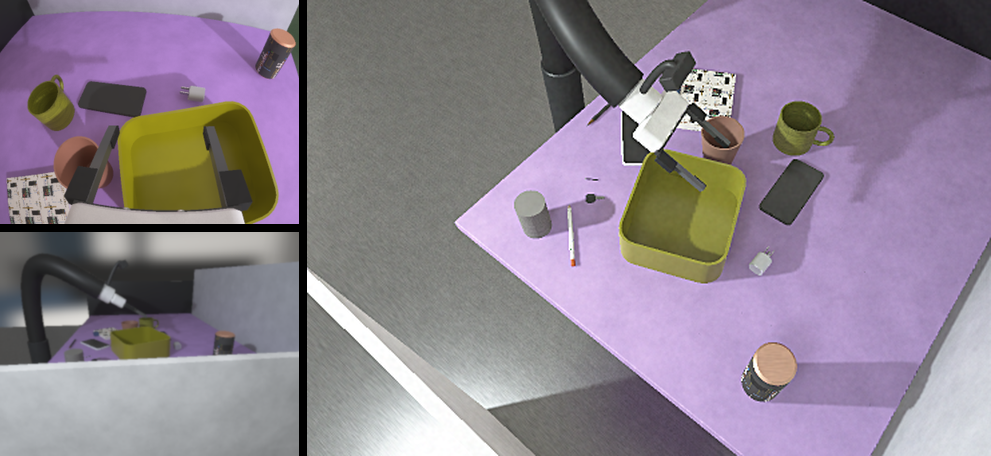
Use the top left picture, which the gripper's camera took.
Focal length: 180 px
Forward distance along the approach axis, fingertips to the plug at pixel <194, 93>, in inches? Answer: approx. 7in
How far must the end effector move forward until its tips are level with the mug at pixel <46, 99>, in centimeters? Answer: approx. 16cm
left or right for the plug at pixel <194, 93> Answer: right
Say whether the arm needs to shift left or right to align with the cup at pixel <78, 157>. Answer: left
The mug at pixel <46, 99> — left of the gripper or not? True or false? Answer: true
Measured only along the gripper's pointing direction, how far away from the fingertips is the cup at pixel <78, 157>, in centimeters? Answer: approx. 5cm
